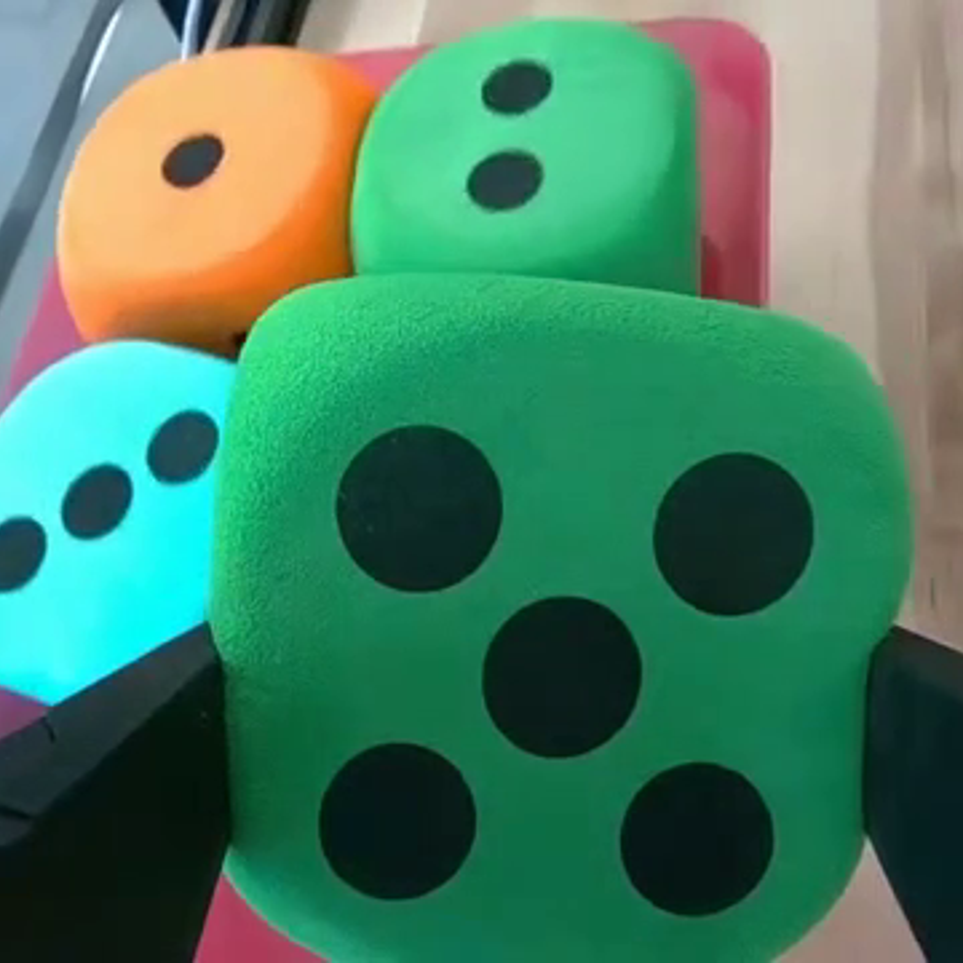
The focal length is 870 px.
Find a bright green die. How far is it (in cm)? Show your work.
Position in the image: (560, 629)
Edge pixels: (212, 619), (892, 619)
Apparent size = 892 − 212 = 680 px
True size ≈ 7.0 cm
Distance = focal length × true size ÷ apparent size = 870 × 7.0 ÷ 680 = 9.0 cm
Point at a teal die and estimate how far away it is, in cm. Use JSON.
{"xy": [86, 522], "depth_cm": 17.7}
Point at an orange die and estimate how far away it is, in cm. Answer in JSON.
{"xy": [199, 199], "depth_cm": 20.7}
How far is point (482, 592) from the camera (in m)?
0.087
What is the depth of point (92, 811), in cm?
6.5
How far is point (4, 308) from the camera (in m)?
1.582
